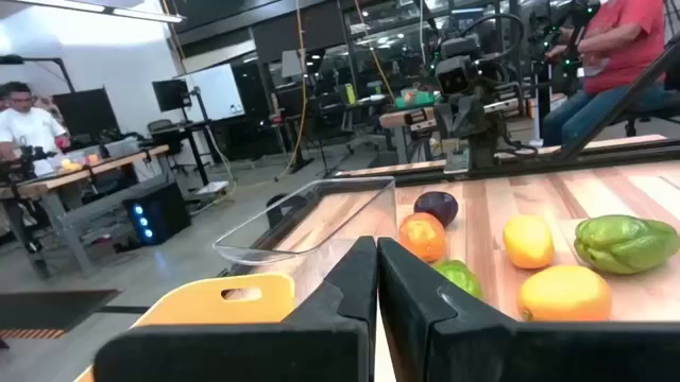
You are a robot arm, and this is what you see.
Query: Could a small rightward step, from the camera's view, help line the gripper up with the yellow fruit at [565, 293]? Format: JSON
Result: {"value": "yes"}
Query: If I tell someone standing where the camera is to look left of the orange fruit at [421, 228] to find the yellow fruit at [565, 293], is that correct advice? Format: JSON
Result: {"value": "no"}
